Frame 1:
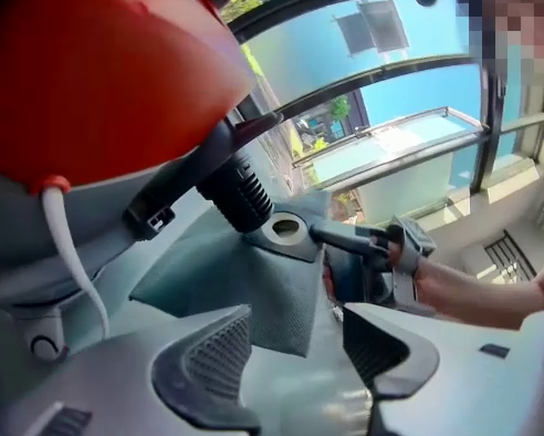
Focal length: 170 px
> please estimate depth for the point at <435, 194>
About 1.56 m.
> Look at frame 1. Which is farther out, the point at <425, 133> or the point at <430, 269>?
The point at <425, 133>.
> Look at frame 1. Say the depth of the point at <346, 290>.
About 0.19 m.
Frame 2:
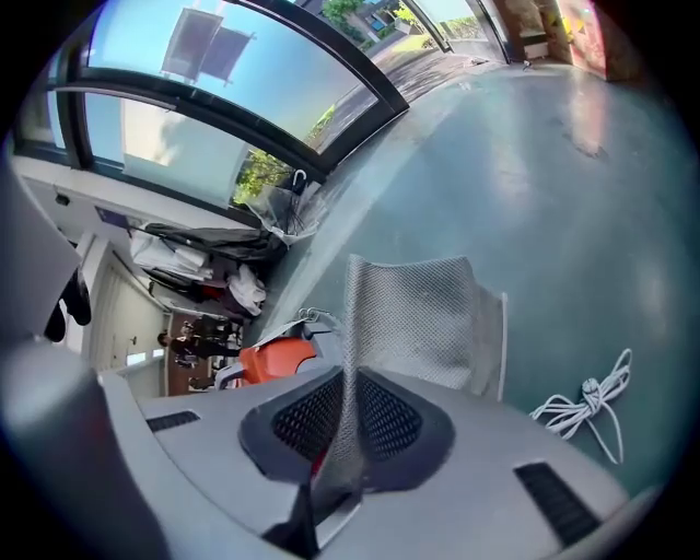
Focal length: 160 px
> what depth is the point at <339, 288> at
About 0.75 m.
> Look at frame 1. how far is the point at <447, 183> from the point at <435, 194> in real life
About 0.22 m.
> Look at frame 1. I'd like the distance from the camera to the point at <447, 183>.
About 1.41 m.
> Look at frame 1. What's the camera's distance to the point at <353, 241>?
About 0.18 m.
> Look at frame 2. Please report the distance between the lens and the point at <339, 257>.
About 0.80 m.
